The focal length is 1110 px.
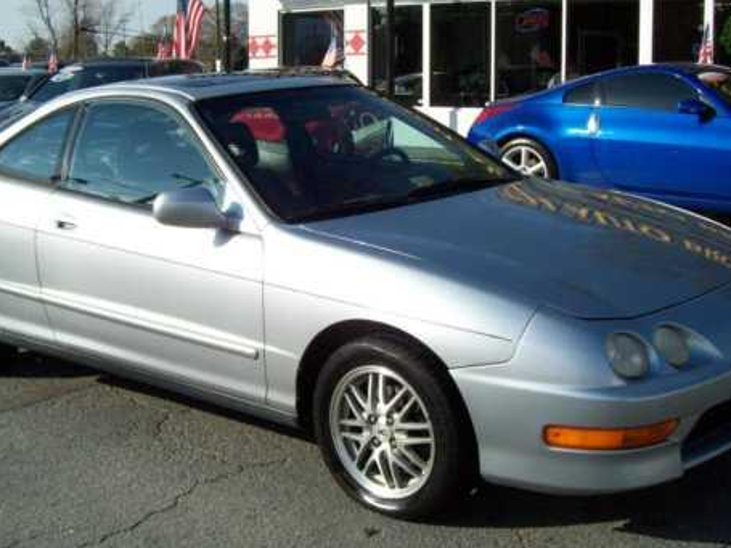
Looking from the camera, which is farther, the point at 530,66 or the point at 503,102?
the point at 530,66

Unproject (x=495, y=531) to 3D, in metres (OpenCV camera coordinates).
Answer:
(0.43, 0.85, 3.69)

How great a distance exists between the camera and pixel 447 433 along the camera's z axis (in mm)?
3538

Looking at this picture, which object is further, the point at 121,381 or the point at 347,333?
the point at 121,381

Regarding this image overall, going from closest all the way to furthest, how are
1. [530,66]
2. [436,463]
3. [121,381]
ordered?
[436,463] < [121,381] < [530,66]

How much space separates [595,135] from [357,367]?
22.7 feet

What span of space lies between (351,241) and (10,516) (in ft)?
5.09

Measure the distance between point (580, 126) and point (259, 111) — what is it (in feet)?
20.3

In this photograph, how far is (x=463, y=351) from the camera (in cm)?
347

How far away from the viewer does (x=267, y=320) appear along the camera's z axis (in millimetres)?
3999

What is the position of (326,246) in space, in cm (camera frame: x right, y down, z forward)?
(-14, -10, 389)

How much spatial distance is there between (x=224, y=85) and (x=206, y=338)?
1.24 meters

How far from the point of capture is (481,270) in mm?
3638

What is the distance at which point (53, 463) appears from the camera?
444cm

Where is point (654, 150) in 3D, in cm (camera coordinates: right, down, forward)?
(252, -108, 968)

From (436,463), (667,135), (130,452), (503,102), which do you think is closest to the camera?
(436,463)

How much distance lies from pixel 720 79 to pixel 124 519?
24.7 feet

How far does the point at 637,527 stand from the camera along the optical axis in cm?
369

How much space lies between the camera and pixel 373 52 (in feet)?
61.8

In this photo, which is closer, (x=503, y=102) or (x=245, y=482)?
(x=245, y=482)

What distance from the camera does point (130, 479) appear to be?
14.0 feet

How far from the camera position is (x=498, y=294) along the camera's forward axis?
3.50 m

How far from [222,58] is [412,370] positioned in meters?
18.3
